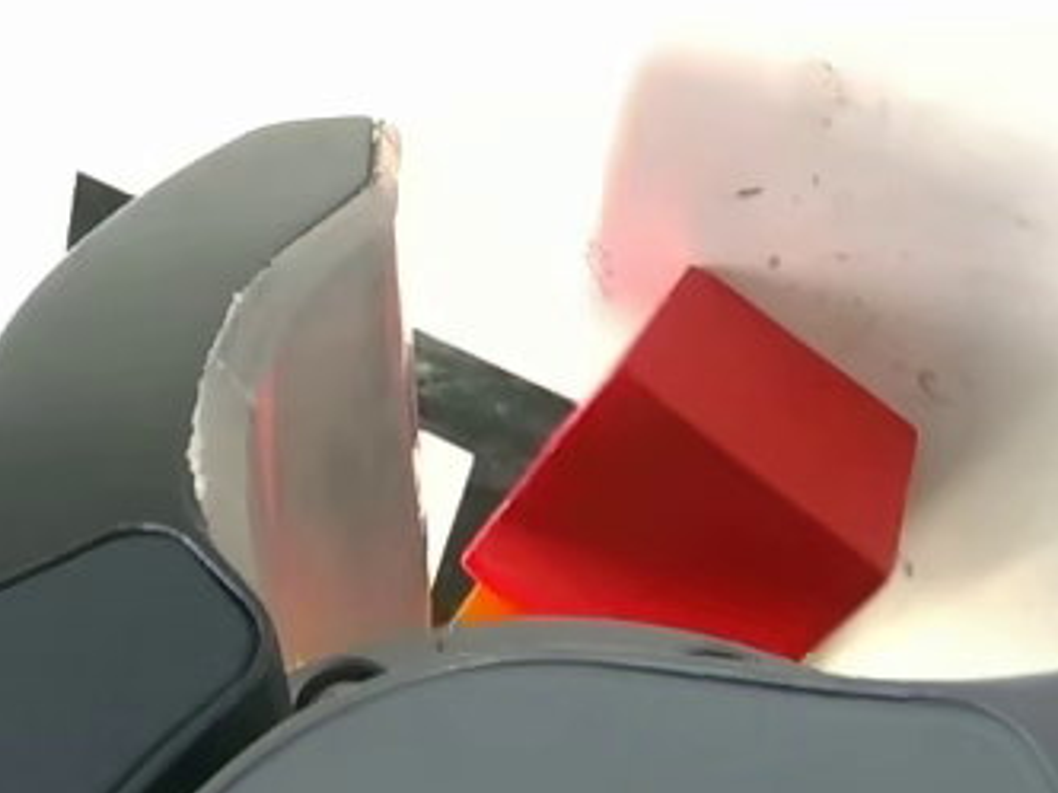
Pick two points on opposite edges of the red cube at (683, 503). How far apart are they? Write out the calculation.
Actual size: about 4.0 cm
Opposite edges: (569, 417), (841, 622)
Apparent size = sqrt((841 - 569)^2 + (622 - 417)^2) = 341 px
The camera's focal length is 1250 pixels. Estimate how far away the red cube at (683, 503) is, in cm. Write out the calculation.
Distance = focal length * actual size / apparent size = 1250 * 4.0 / 341 = 14.7 cm
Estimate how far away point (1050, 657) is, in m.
0.180
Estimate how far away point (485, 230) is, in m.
0.199
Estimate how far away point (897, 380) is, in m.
0.177
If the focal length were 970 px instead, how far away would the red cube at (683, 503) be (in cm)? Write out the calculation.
Distance = focal length * actual size / apparent size = 970 * 4.0 / 341 = 11.4 cm
